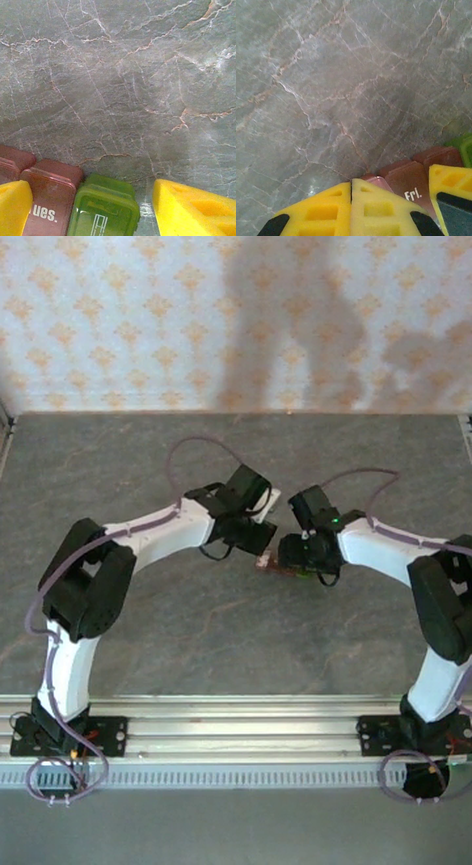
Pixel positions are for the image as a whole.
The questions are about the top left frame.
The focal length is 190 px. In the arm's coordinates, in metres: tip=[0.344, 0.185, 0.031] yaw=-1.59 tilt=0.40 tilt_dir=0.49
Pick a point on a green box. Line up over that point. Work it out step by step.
Green box: at (102, 214)
Where the gripper would land: (90, 188)
Gap right in the image ≈ 0.007 m
Gap up in the image ≈ -0.007 m
Image right, in the arm's axes = (cos(yaw), sin(yaw)) = (cos(-1.59), sin(-1.59)) = (-0.019, -1.000)
Image up, in the arm's axes = (-sin(yaw), cos(yaw)) = (1.000, -0.019)
Move = gap right · image right + gap up · image up = 0.007 · (-0.019, -1.000) + (-0.007) · (1.000, -0.019) = (-0.007, -0.007) m
Goal = tip + move = (0.344, 0.185) + (-0.007, -0.007) = (0.337, 0.178) m
Length of the move = √((-0.007)² + (-0.007)²) = 0.010 m
Lined up to begin with (within 0.02 m)? 0.010 < 0.02, so yes
